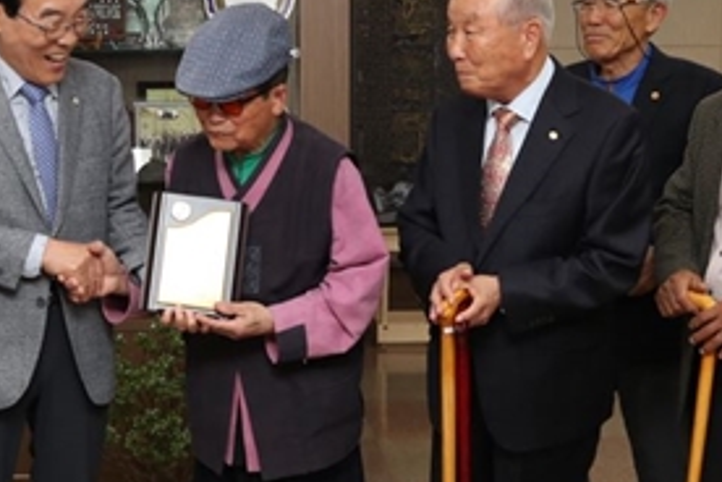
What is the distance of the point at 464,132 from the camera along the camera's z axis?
3.17m

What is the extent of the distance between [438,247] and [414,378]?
394cm

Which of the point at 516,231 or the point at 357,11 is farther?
the point at 357,11

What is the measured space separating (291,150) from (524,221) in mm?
500

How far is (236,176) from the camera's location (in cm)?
311

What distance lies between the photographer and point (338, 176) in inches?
122

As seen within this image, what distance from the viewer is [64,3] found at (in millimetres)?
2985

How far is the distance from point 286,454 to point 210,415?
0.63 ft

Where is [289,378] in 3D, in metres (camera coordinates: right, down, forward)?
(-0.15, 0.29, 3.08)

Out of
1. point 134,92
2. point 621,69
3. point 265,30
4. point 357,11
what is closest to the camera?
point 265,30

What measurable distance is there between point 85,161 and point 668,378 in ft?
5.47

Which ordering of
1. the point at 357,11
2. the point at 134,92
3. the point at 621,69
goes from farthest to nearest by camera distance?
the point at 357,11 > the point at 134,92 > the point at 621,69

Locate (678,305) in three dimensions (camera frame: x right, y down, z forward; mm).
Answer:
(705, 145, 3398)

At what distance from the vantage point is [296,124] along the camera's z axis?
3.15m

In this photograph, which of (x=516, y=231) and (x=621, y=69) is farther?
(x=621, y=69)

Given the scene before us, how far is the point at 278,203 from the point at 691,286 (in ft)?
3.17

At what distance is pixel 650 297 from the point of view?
3.80 m

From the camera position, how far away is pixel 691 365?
3595 mm

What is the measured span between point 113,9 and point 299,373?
201 cm

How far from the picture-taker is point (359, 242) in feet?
10.1

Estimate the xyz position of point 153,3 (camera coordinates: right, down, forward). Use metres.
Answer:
(-0.67, -0.76, 4.68)

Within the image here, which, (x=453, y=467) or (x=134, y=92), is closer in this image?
(x=453, y=467)

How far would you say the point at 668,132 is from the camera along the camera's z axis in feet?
12.4
